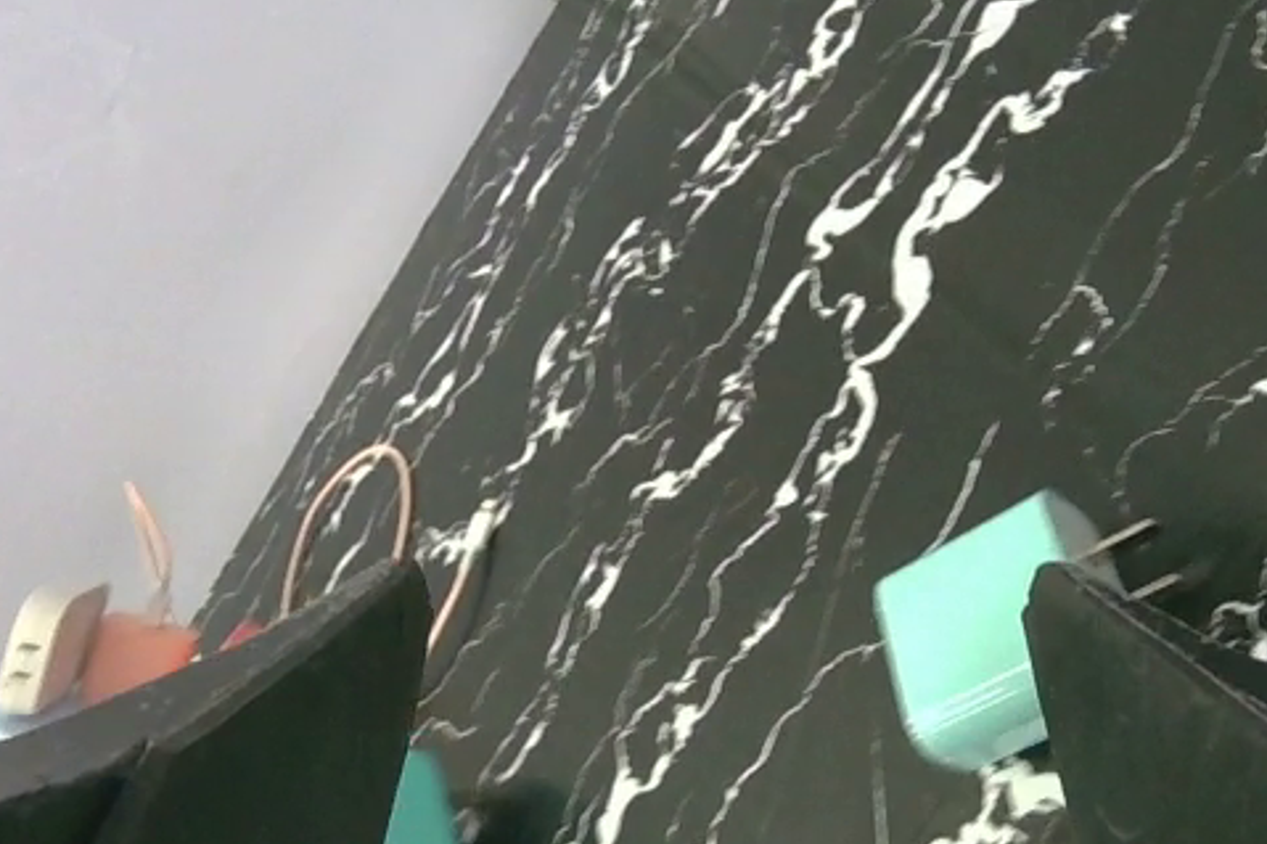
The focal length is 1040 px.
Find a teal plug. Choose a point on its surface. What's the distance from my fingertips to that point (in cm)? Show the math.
Where the fingertips would meet: pixel (725, 586), depth ≈ 14.9 cm
Teal plug: pixel (948, 609), depth ≈ 20.7 cm
Forward = object depth − fingertip depth = 20.7 − 14.9 = 5.8 cm
Right of the fingertips ≈ 4.4 cm
Down from the fingertips ≈ 1.2 cm
Distance = √(forward² + right² + down²) = √(5.8² + 4.4² + 1.2²) = 7.4 cm
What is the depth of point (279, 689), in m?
0.101
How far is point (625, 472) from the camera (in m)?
0.358
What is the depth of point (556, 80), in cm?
53.7
